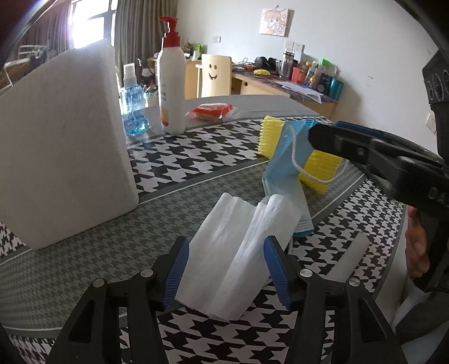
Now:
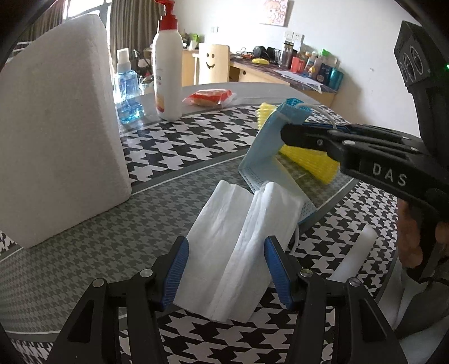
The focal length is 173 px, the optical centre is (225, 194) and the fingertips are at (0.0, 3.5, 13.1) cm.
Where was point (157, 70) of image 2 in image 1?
[161, 86]
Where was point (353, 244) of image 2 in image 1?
[345, 251]
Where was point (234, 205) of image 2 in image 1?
[235, 214]
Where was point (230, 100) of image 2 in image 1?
[231, 114]
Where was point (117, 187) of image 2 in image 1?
[126, 196]
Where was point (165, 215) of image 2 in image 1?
[170, 223]
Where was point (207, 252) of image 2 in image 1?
[209, 254]
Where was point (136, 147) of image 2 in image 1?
[142, 159]
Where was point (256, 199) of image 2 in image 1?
[259, 210]
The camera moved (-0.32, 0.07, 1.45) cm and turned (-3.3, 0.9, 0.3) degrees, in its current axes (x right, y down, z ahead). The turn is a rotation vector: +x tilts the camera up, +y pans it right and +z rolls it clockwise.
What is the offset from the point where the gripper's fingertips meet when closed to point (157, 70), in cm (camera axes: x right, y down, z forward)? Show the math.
Same point in image 1: (161, 86)
Lens distortion: too large to triangulate
Depth by eye ≈ 16.2 cm
Right of the camera ≈ -8.5 cm
Down from the camera ≈ -15.6 cm
Offset = (right, down, depth) - fingertips = (-8.5, -15.6, 16.2) - (0.0, 3.5, 13.1) = (-8.5, -19.1, 3.1) cm
Between the fingers? no
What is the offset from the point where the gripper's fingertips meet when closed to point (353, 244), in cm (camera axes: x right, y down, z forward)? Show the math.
Same point in image 1: (345, 251)
Lens distortion: too large to triangulate
Depth by eye ≈ 13.1 cm
Right of the camera ≈ 12.6 cm
Down from the camera ≈ 4.9 cm
Offset = (right, down, depth) - fingertips = (12.6, 4.9, 13.1) - (0.0, 3.5, 13.1) = (12.6, 1.4, 0.0) cm
Between the fingers? no
